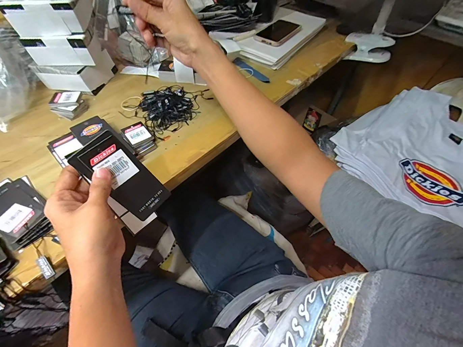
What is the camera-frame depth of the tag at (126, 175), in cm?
24.3
